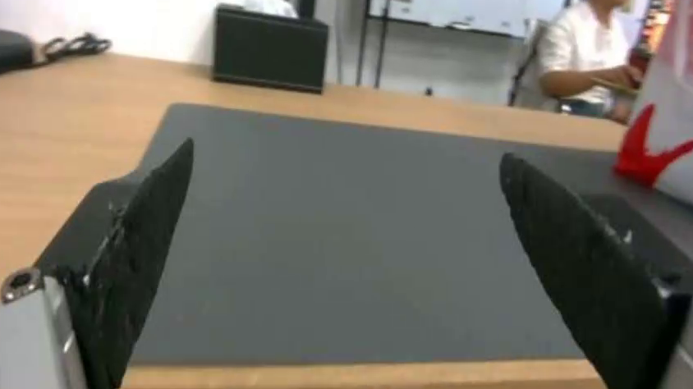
Tell me the distance between the camera and the black tissue box. In mm, please. A rough figure will do.
710 mm
How far does the bag located at (663, 153) sit from the black tissue box located at (269, 51) (mm)? A rough figure will do.
596 mm
Give me the longest visible dimension of the black tissue box. In mm, please. A rough figure will do.
199 mm
